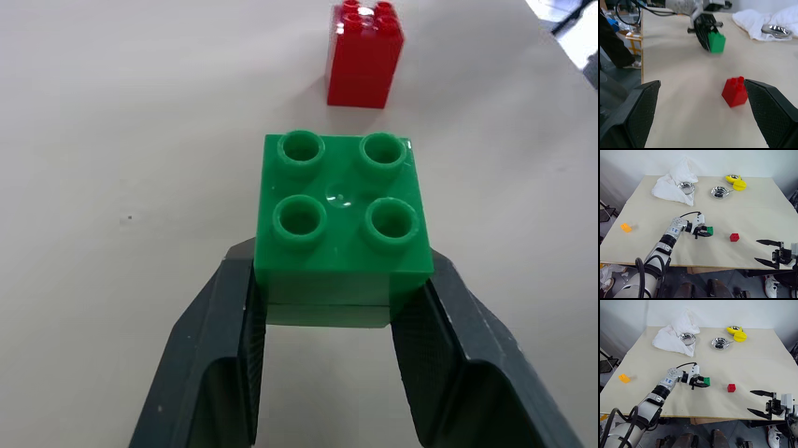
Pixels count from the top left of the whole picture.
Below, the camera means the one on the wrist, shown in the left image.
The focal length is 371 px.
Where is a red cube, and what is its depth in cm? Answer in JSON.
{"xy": [365, 53], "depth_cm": 17.9}
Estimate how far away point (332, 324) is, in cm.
8.7
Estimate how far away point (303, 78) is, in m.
0.209
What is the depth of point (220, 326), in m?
0.062
